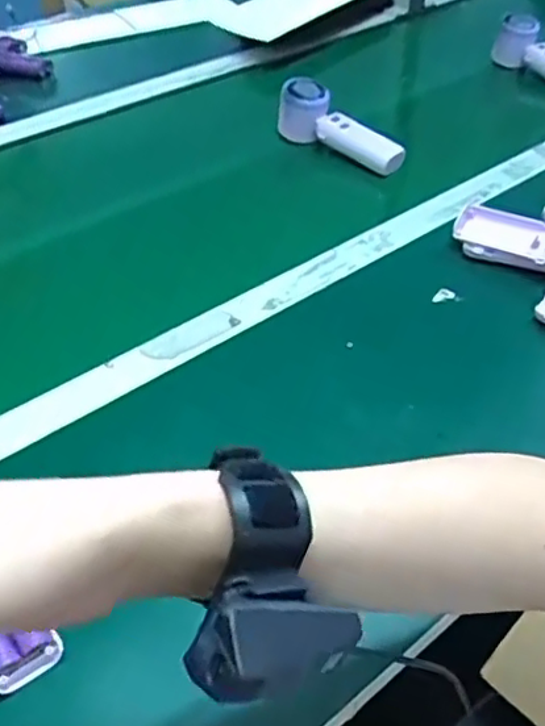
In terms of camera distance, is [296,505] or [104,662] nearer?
[296,505]

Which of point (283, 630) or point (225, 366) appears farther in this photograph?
point (225, 366)

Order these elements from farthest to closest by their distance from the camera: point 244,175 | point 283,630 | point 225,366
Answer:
point 244,175, point 225,366, point 283,630

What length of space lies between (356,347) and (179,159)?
0.596 meters

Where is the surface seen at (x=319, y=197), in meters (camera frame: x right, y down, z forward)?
(0.056, -0.194, 0.895)

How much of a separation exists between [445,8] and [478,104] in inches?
11.04

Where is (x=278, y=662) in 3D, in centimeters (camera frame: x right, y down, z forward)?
(0.2, 10.8, 26.1)

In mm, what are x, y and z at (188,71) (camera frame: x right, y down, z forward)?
(-111, -392, 1046)

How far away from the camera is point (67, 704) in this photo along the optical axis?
0.424 meters

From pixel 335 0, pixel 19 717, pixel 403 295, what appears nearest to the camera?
pixel 19 717

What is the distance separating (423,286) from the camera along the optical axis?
688 millimetres

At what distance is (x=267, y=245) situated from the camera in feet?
3.044

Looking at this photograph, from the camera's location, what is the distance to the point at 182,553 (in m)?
0.279

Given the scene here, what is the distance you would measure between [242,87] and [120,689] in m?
0.781

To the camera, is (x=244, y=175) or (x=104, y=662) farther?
(x=244, y=175)

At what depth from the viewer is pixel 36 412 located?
0.584 metres

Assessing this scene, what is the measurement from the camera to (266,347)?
0.628 m

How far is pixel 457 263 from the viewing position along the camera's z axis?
71.2cm

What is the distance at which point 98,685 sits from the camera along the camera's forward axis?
429mm

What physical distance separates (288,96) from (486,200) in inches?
10.11

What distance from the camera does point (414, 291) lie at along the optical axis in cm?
68.4

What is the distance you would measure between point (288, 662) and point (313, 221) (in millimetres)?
707

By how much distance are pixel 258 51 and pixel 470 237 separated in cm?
49.7
